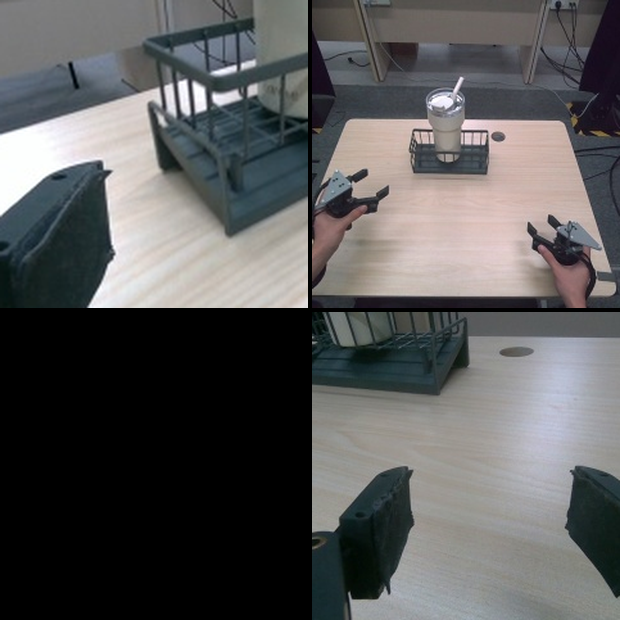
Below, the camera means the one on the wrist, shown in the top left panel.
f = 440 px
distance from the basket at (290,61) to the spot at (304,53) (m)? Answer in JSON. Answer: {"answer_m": 0.012}
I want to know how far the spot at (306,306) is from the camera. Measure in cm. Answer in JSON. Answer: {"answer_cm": 22.6}
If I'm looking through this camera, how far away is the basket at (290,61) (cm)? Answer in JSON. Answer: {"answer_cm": 24.4}
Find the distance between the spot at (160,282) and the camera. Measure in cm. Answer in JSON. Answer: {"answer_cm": 25.9}
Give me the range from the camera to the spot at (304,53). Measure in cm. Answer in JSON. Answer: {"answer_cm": 24.7}
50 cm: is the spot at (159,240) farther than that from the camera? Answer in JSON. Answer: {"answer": false}
